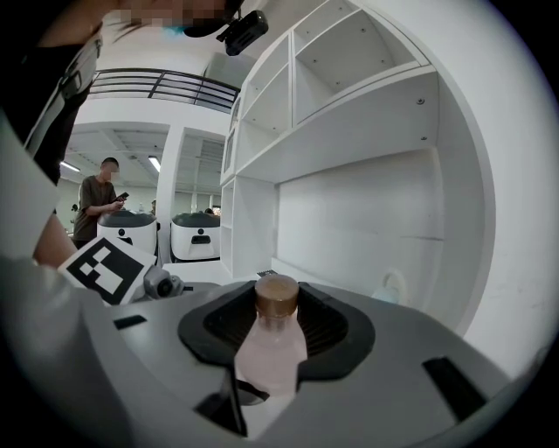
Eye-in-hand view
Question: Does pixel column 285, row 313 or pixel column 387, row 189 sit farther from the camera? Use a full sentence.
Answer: Of pixel column 285, row 313 and pixel column 387, row 189, the one sitting further away is pixel column 387, row 189.

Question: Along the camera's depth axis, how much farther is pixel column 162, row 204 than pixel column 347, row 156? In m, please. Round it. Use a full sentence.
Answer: The distance from the camera to pixel column 162, row 204 exceeds that to pixel column 347, row 156 by 1.00 metres.

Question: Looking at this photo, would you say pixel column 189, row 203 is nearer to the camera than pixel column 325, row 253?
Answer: no

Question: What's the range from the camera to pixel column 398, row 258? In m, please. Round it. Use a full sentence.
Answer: Pixel column 398, row 258 lies at roughly 0.29 metres from the camera.

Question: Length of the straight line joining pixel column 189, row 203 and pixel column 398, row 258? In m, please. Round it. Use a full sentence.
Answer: In the real scene, pixel column 189, row 203 and pixel column 398, row 258 are separated by 5.88 metres, point to point.

